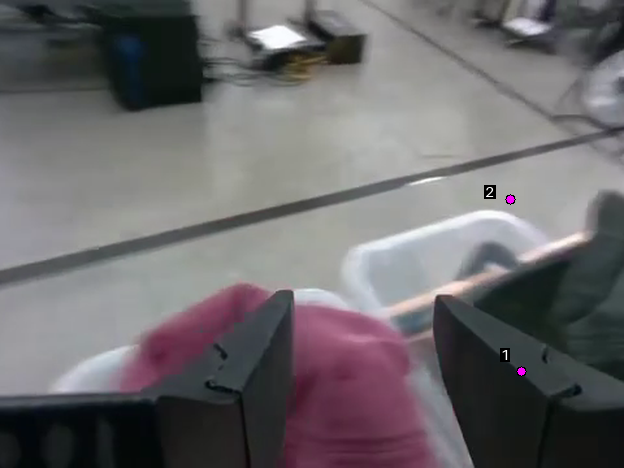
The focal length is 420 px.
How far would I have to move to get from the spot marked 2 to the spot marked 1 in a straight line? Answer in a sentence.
Going straight from the spot marked 2 to the spot marked 1 covers 7.5 feet.
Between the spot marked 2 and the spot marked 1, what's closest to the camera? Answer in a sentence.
For the spot marked 2 versus the spot marked 1, closer to the camera is the spot marked 1.
